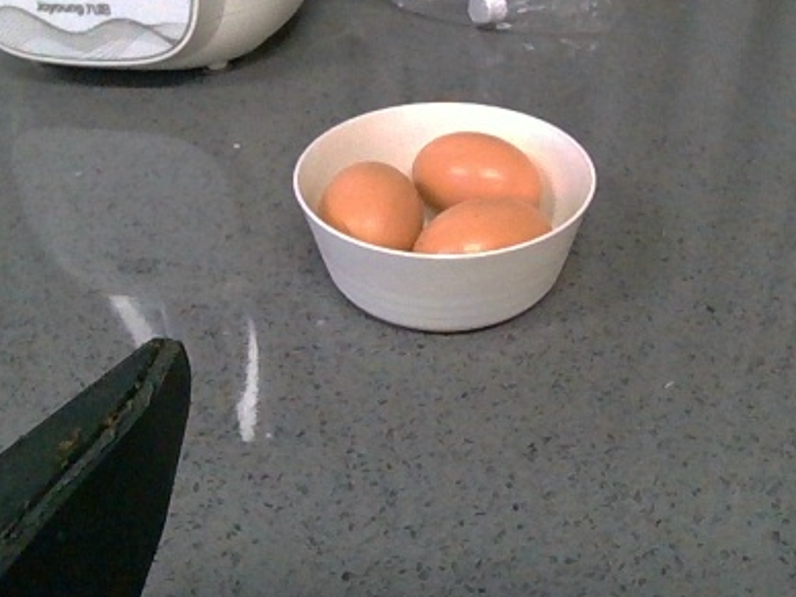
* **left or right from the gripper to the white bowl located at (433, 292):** Left.
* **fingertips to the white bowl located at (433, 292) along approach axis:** 16 cm.
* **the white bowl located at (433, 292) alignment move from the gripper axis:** Left 1 cm, down 11 cm.
